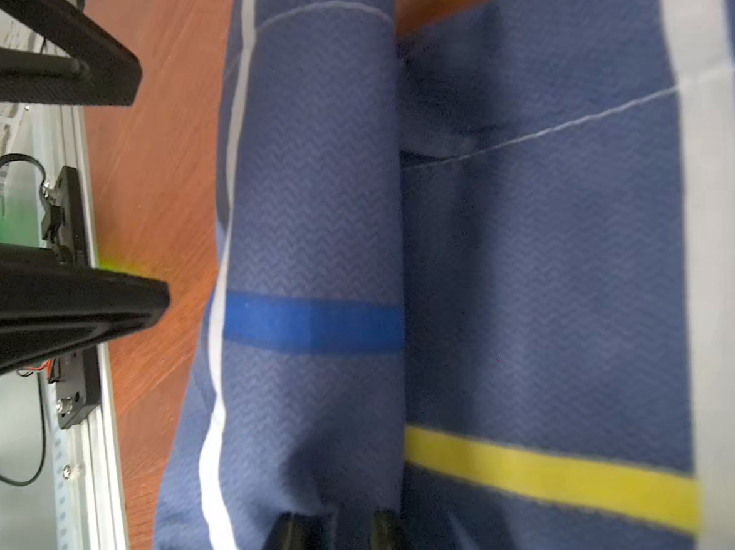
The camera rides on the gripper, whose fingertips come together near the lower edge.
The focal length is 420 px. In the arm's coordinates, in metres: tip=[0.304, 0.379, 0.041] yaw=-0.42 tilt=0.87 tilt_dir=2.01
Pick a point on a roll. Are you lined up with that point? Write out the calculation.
Roll: at (311, 221)
Where the gripper would land if it went straight down: (348, 542)
Error right in the picture ≈ 0.002 m
Error up in the picture ≈ 0.065 m
Picture right, in the arm's axes = (cos(yaw), sin(yaw)) = (cos(-0.42), sin(-0.42)) = (0.913, -0.408)
Picture up, in the arm's axes = (-sin(yaw), cos(yaw)) = (0.408, 0.913)
Move = error right × picture right + error up × picture up = 0.002 × (0.913, -0.408) + 0.065 × (0.408, 0.913) = (0.028, 0.059) m
Target = tip + move = (0.304, 0.379) + (0.028, 0.059) = (0.332, 0.438) m
Length of the move = √(0.028² + 0.059²) = 0.065 m
Lined up (within 0.02 m)? 0.065 ≥ 0.02, so no
